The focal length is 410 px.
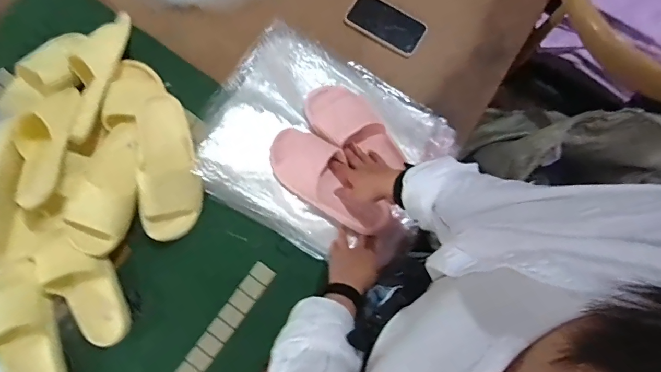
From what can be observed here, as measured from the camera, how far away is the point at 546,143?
733mm

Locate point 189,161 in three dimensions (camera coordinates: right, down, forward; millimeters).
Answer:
(-251, -44, 733)

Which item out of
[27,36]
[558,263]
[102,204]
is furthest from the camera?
[27,36]

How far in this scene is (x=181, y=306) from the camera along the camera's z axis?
28.46 inches

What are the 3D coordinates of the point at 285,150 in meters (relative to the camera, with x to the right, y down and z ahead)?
(-0.081, -0.064, 0.744)

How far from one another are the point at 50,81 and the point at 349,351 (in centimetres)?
70.5

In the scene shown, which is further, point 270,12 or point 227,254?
point 270,12

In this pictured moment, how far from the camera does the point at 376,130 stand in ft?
2.47

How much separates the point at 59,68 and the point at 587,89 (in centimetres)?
111.4

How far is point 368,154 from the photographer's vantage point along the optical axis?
74.6cm

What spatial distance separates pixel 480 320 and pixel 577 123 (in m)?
0.62

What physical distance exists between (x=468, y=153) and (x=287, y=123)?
1.321ft

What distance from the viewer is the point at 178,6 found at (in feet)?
2.62

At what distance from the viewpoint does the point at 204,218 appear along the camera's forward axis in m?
0.74

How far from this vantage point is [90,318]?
0.70m

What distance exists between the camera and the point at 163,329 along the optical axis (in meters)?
0.72

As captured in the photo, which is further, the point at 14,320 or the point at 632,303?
the point at 14,320

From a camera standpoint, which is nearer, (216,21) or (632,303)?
(632,303)

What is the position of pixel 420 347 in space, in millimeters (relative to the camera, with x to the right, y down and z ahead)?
(72, 129, 327)

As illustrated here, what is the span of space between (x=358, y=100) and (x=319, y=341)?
44.3 centimetres

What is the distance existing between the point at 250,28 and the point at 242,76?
0.337 feet

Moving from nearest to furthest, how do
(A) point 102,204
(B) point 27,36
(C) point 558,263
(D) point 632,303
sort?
(D) point 632,303
(C) point 558,263
(A) point 102,204
(B) point 27,36

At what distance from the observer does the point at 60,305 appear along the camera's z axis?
0.71 meters
